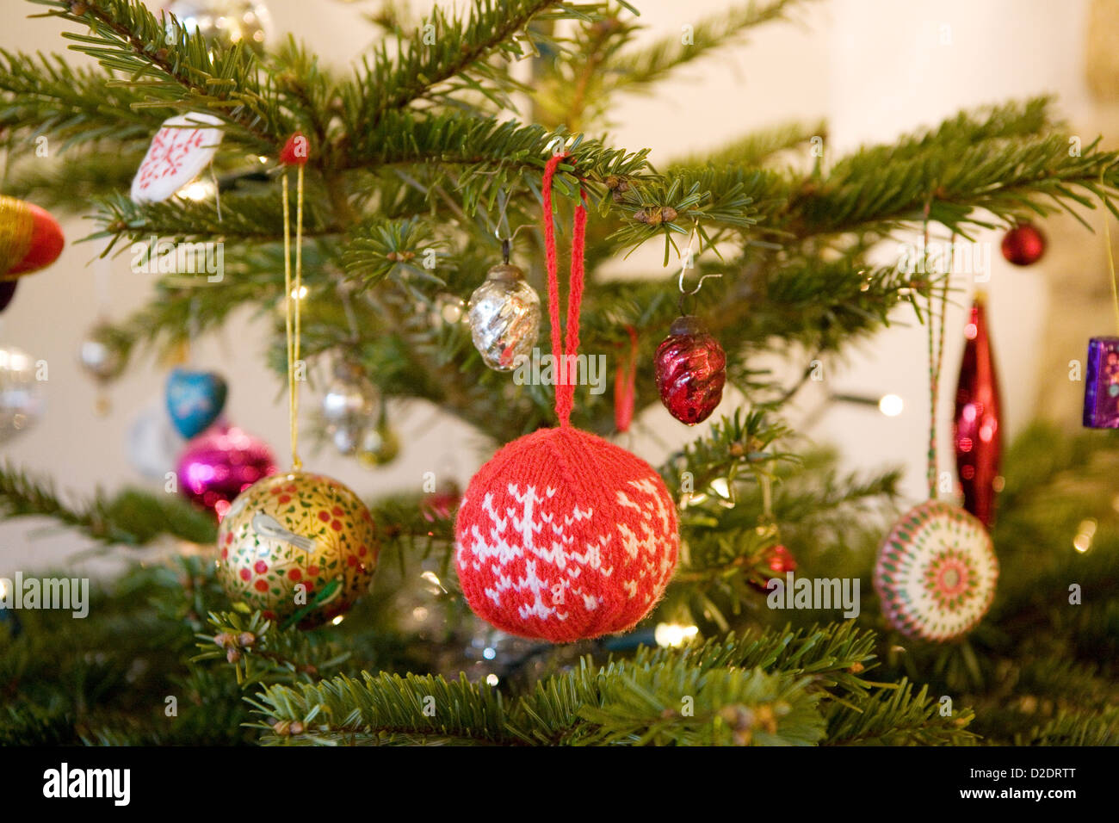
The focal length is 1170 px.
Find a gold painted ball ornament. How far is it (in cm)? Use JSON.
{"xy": [297, 547], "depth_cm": 44.6}
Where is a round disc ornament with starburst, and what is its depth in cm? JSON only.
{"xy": [936, 572], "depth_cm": 50.8}
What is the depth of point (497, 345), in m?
0.432
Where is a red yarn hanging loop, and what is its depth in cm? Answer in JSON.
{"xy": [571, 293], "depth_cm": 41.5}
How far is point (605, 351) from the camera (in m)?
0.516
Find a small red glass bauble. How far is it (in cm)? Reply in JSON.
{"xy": [690, 371], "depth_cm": 42.8}
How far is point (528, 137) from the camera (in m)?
0.417
